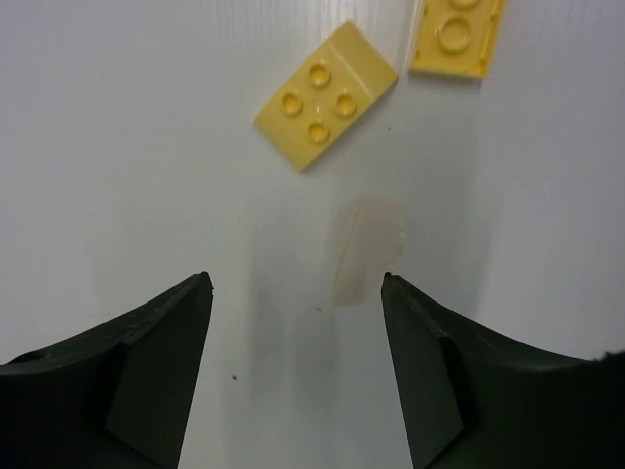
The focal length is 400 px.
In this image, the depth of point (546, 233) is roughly 19.1 cm.
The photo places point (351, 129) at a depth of 18.6 cm.
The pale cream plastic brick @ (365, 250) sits 20.5 cm from the camera.
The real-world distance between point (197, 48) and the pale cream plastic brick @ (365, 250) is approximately 12.6 cm.
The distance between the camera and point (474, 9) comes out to 15.5 cm.
